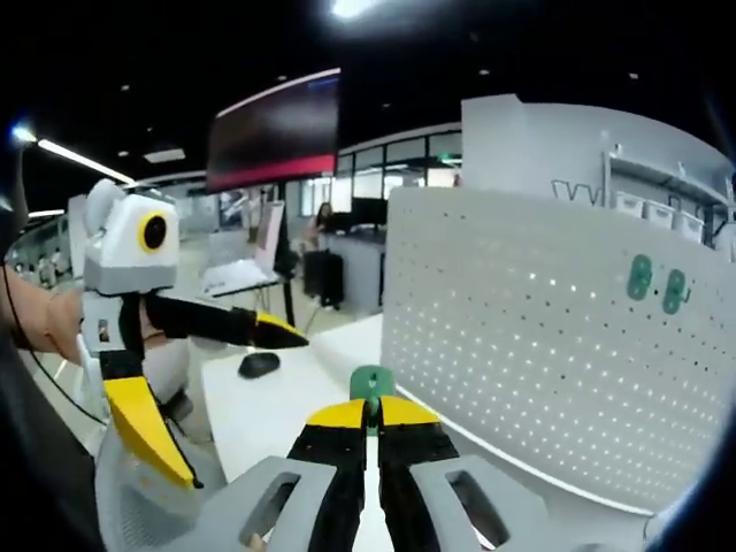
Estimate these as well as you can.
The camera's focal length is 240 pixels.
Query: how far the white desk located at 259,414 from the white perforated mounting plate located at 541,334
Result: approx 454 millimeters
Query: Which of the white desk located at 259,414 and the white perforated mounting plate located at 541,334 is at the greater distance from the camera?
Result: The white desk, by depth.
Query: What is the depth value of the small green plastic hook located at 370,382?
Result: 127 millimeters or so.
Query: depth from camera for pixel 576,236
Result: 180 millimeters or so.
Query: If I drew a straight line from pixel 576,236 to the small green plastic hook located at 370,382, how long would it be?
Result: That's roughly 239 millimeters.
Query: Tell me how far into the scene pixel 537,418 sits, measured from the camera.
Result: I'd estimate 233 millimeters.
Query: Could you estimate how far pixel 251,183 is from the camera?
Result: Approximately 668 millimeters.
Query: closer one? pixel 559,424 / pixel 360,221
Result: Pixel 559,424 is in front.
